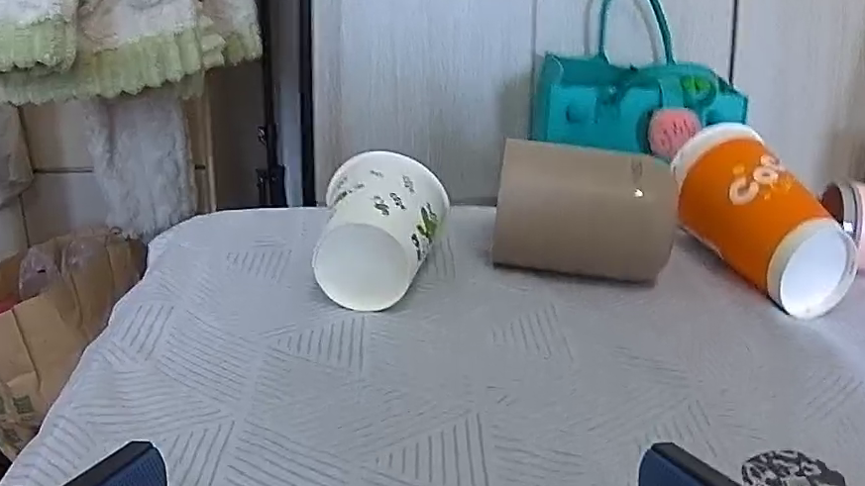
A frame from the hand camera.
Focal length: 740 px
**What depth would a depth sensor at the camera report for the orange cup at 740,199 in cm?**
42.2 cm

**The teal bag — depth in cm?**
93.3 cm

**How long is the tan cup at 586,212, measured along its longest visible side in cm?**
10.4 cm

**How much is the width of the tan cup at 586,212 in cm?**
7.4 cm

